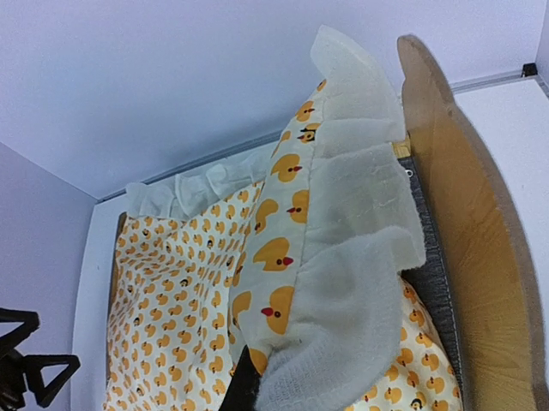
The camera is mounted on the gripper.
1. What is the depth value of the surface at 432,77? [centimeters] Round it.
Around 16 cm.
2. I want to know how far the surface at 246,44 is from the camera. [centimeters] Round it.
Maybe 39 cm.
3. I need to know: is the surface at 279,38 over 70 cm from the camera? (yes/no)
No.
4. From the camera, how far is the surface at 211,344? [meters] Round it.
Close to 0.26 m.
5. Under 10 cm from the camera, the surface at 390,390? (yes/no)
No.
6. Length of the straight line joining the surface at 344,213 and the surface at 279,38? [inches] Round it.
Approximately 15 in.
